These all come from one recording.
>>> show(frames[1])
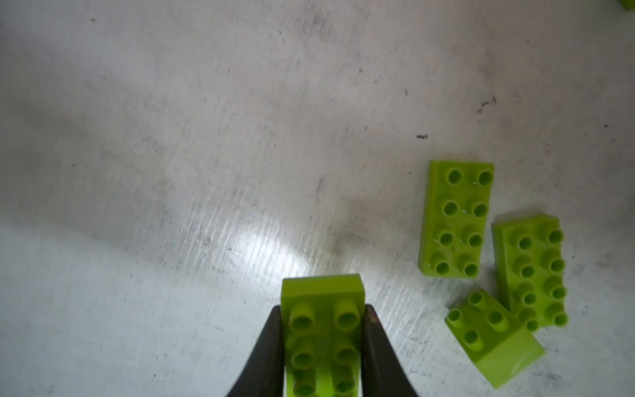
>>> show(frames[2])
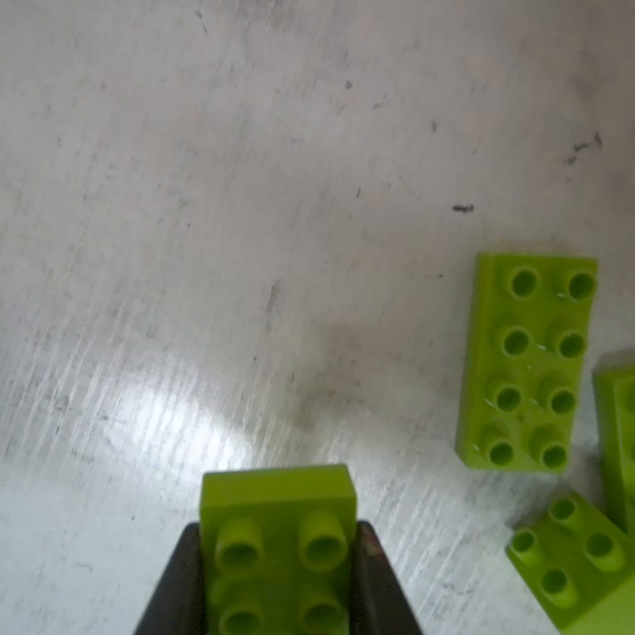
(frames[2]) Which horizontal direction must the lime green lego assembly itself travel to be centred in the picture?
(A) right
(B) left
B
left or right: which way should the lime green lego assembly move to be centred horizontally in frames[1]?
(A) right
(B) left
B
